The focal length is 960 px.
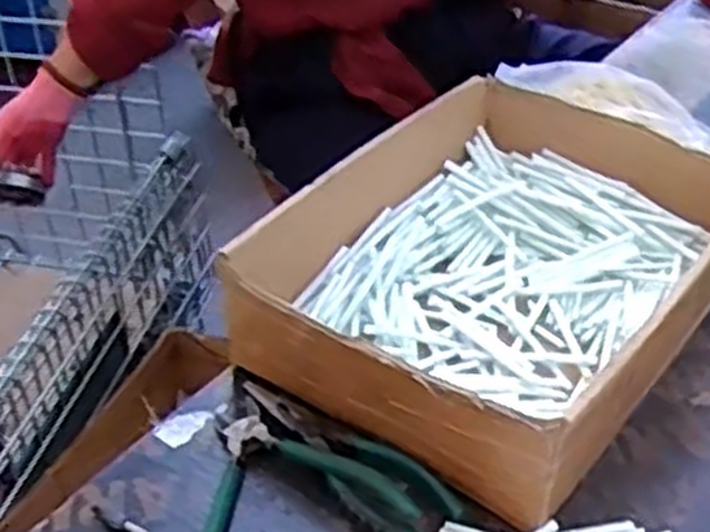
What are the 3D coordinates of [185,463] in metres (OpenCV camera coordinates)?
(-0.102, 0.119, 0.578)

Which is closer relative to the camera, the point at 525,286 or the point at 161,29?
the point at 525,286

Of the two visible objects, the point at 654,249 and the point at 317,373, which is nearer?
the point at 317,373

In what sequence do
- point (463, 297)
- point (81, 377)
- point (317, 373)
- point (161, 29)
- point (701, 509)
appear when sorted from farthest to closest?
point (161, 29)
point (81, 377)
point (463, 297)
point (317, 373)
point (701, 509)

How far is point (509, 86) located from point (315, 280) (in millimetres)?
247

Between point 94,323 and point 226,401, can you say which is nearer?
point 226,401

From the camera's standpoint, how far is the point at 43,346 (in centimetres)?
98.9

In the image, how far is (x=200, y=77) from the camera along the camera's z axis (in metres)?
1.24

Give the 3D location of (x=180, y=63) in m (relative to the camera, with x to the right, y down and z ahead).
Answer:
(-0.223, -0.258, 1.228)

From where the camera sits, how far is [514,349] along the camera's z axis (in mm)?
641

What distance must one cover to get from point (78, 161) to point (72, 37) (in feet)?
0.87

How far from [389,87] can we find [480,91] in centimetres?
38.0

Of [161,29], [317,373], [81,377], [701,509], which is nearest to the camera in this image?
[701,509]

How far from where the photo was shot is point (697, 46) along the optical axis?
102.0 centimetres

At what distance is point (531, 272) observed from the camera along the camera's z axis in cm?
70.5

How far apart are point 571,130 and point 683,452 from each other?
0.30m

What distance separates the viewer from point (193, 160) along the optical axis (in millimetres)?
1275

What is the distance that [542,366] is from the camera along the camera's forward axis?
62.3 centimetres

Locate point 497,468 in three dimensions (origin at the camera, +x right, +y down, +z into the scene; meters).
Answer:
(0.076, 0.109, 0.515)

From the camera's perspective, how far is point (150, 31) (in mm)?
1183

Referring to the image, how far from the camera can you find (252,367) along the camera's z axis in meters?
0.63

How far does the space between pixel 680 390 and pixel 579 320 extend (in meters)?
0.08

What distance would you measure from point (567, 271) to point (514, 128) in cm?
15.3
